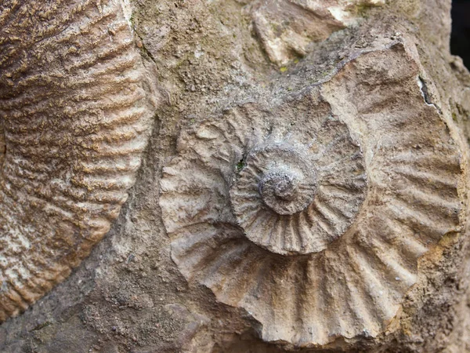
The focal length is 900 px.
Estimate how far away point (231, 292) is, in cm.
36.6
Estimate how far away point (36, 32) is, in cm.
34.7
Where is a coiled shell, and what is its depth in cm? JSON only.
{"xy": [317, 201], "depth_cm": 34.5}
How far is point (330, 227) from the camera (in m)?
0.345
